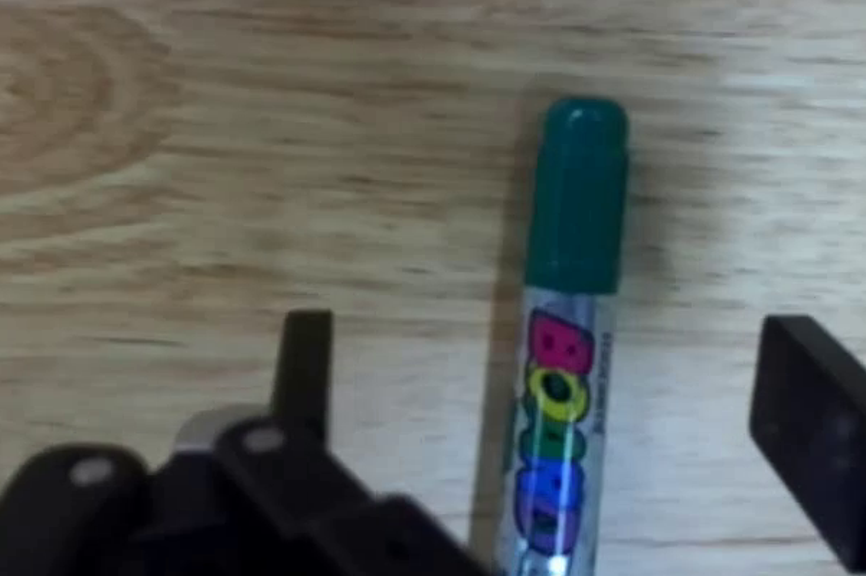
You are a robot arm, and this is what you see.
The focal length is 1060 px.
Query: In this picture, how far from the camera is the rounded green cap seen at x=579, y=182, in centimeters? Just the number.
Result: 17.9
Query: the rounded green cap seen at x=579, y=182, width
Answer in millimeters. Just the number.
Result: 15
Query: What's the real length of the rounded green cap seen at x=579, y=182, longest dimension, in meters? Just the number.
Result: 0.034
